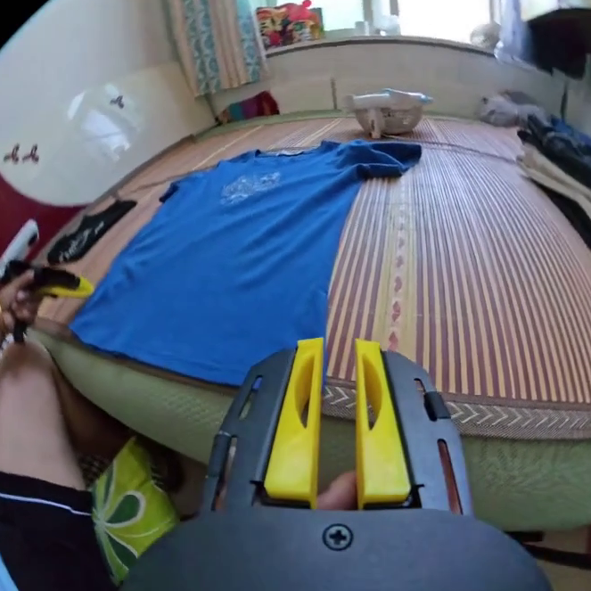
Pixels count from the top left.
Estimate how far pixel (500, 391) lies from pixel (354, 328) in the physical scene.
Roughly 20.4 cm.
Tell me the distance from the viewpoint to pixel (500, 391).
Roughly 20.5 cm.
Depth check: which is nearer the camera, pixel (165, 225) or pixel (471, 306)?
Pixel (471, 306).
